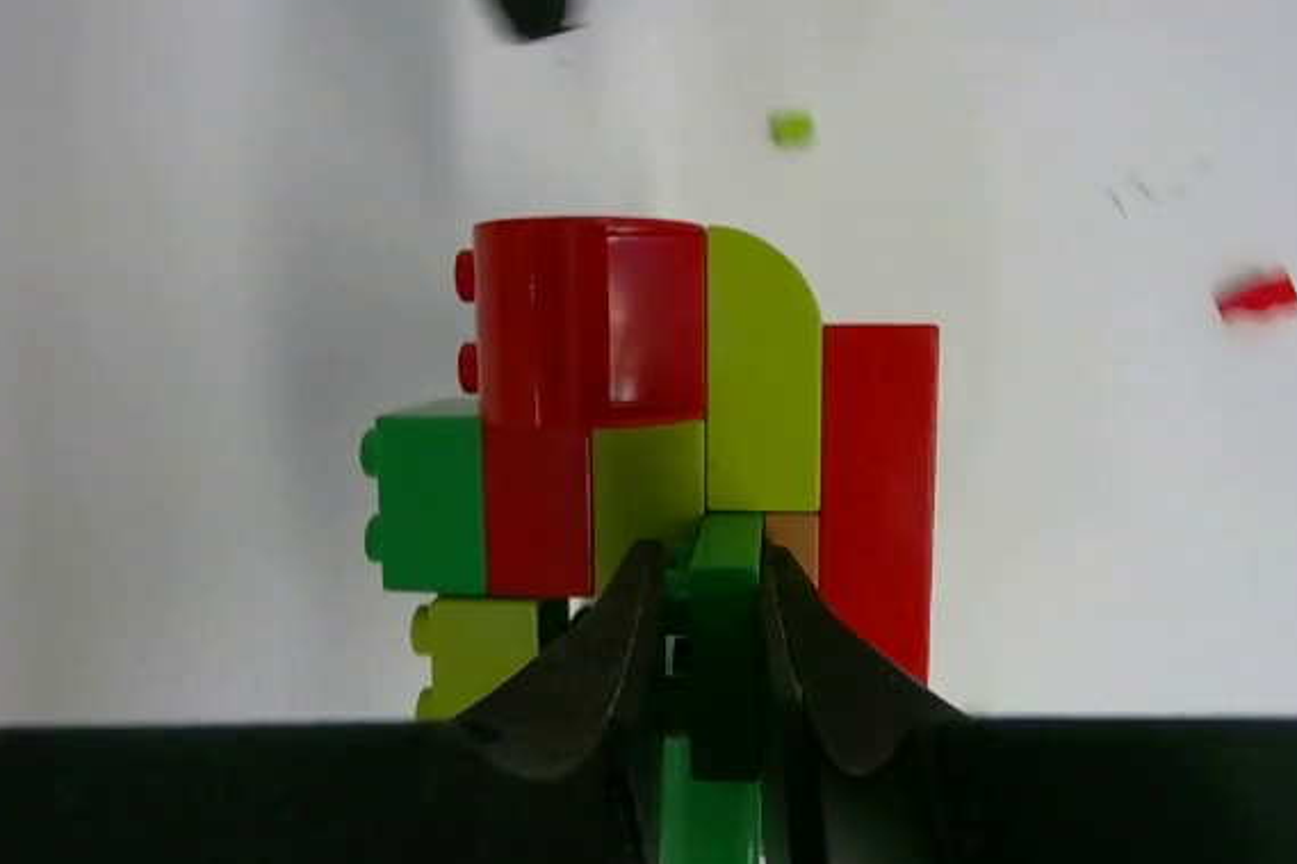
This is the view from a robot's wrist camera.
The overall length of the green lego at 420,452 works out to 3.2 cm.
